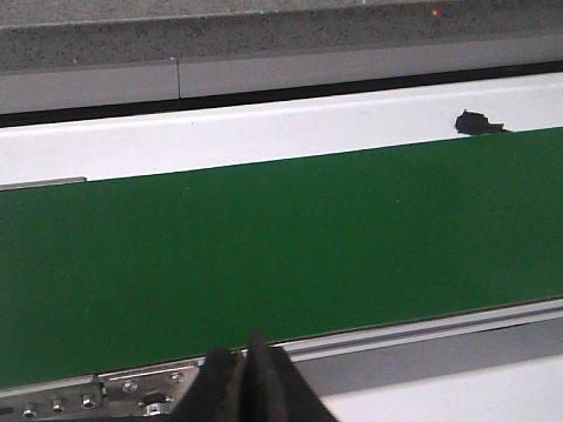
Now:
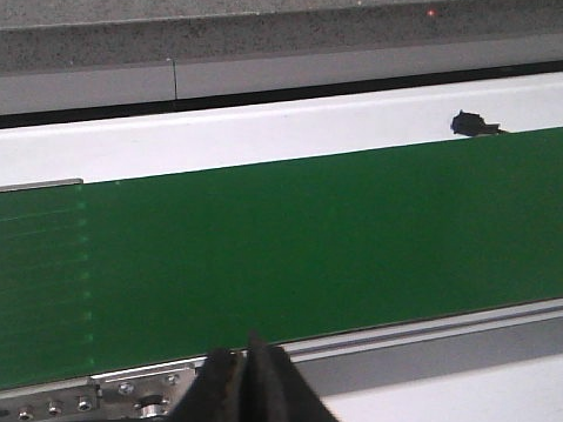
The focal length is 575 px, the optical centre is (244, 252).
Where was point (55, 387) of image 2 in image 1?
[60, 385]
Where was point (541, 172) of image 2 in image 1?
[545, 172]
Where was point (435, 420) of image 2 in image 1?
[438, 419]
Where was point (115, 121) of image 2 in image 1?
[119, 120]
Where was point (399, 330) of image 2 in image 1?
[402, 330]
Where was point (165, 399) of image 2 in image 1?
[168, 397]
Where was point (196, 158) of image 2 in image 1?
[200, 157]
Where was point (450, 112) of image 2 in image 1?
[454, 111]
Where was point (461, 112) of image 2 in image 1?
[465, 111]
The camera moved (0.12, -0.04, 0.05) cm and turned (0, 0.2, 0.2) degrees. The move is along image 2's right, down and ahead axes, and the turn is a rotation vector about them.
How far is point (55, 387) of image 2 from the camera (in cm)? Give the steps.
In image 1: (60, 385)
Lens distortion: small
Without the rotation = (60, 385) rotated by (0, -0.2, -0.2) degrees = (58, 386)
Shift in x = 58 - 55 = 3 px, too small to triangulate
Depth by eye ~ 28.9 cm
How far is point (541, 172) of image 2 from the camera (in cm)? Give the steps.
In image 1: (545, 172)
Lens distortion: small
Without the rotation = (545, 172) rotated by (0, -0.2, -0.2) degrees = (542, 171)
Shift in x = 542 - 541 = 1 px, too small to triangulate
Depth by eye ~ 41.0 cm
